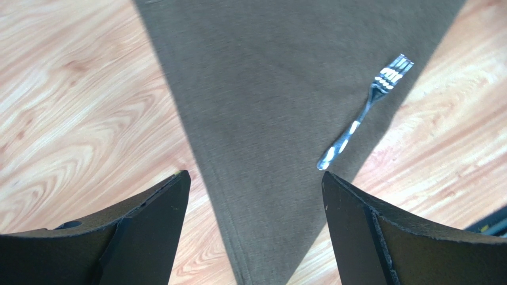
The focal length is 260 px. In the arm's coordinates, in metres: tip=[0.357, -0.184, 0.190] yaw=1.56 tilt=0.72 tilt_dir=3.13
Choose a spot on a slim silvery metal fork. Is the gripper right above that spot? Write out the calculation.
Slim silvery metal fork: pixel (386, 80)
Spot straight below the gripper: (256, 138)
Offset right in the image ≈ 0.160 m
Offset up in the image ≈ 0.074 m
Image right, in the arm's axes = (cos(yaw), sin(yaw)) = (cos(1.56), sin(1.56)) = (0.011, 1.000)
Image up, in the arm's axes = (-sin(yaw), cos(yaw)) = (-1.000, 0.011)
Move = offset right × image right + offset up × image up = 0.160 × (0.011, 1.000) + 0.074 × (-1.000, 0.011) = (-0.072, 0.161) m
Goal = tip + move = (0.357, -0.184) + (-0.072, 0.161) = (0.285, -0.023) m
Length of the move = √((-0.072)² + 0.161²) = 0.176 m
Lined up (within 0.02 m)? 0.176 ≥ 0.02, so no
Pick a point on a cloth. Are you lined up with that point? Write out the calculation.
Cloth: pixel (271, 62)
Spot straight below the gripper: (256, 138)
Offset right in the image ≈ 0.018 m
Offset up in the image ≈ 0.092 m
Image right, in the arm's axes = (cos(yaw), sin(yaw)) = (cos(1.56), sin(1.56)) = (0.011, 1.000)
Image up, in the arm's axes = (-sin(yaw), cos(yaw)) = (-1.000, 0.011)
Move = offset right × image right + offset up × image up = 0.018 × (0.011, 1.000) + 0.092 × (-1.000, 0.011) = (-0.092, 0.019) m
Goal = tip + move = (0.357, -0.184) + (-0.092, 0.019) = (0.265, -0.165) m
Length of the move = √((-0.092)² + 0.019²) = 0.094 m
Lined up (within 0.02 m)? 0.094 ≥ 0.02, so no
